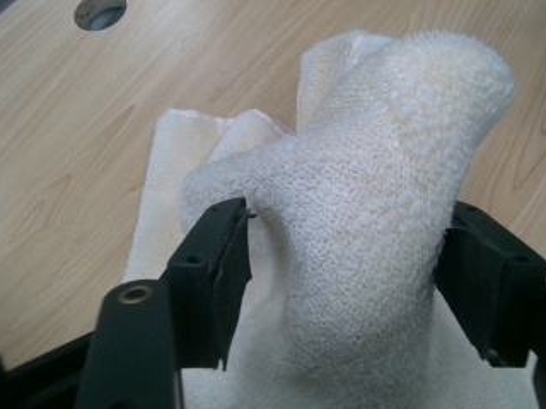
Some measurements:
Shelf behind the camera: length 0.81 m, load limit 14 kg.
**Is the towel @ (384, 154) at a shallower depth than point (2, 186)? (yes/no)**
yes

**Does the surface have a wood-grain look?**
Yes, it has a light wood-grain look.

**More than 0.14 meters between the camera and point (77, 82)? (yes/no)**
yes

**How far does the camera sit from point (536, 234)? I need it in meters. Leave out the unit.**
0.220

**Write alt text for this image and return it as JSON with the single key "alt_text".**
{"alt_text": "Black gripper jaws on either side of a folded off-white towel on a pale wooden tabletop"}

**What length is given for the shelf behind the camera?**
0.81 m

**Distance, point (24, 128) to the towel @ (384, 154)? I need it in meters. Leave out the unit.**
0.321

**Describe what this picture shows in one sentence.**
A bunched-up, cream-white terry towel rests on a light wood-grain surface between the two black jaws of a gripper.

